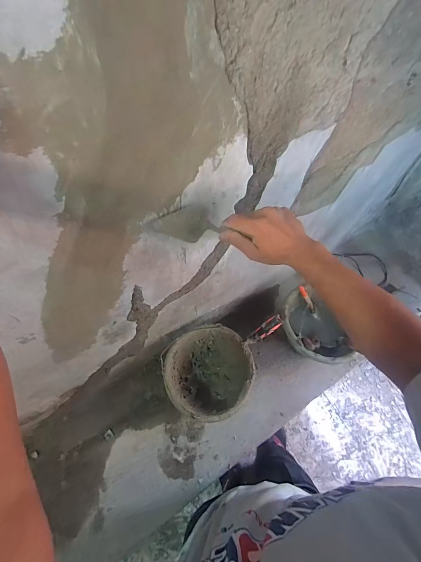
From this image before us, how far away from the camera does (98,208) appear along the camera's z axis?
0.38m

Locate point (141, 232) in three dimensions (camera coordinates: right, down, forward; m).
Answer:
(-0.112, -0.078, 0.455)

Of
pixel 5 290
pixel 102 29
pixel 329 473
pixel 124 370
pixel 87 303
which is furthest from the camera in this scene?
pixel 329 473

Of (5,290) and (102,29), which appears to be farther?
(5,290)

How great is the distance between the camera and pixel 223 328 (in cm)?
84.9

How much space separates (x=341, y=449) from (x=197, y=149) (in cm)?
154.4

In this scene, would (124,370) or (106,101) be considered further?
(124,370)

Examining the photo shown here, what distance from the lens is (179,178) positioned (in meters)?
0.41

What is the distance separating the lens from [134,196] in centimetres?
39.5

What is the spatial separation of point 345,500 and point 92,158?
1.468ft

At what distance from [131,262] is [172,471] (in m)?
0.67

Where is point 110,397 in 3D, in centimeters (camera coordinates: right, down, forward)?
(-31.3, 36.5, 87.7)

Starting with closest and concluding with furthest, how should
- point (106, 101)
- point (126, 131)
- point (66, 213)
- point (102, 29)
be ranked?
point (102, 29) → point (106, 101) → point (126, 131) → point (66, 213)

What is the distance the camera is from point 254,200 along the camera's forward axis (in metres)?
0.57

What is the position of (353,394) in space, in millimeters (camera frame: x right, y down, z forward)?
(751, 595, 1462)

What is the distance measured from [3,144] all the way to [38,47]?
9.0cm

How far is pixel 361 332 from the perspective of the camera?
413 millimetres

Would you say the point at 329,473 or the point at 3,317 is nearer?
the point at 3,317

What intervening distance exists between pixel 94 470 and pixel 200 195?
835 millimetres

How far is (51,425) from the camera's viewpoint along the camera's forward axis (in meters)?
0.83

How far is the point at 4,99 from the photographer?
0.24m

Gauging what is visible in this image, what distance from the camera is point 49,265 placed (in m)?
0.41

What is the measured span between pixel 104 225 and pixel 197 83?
0.22 metres
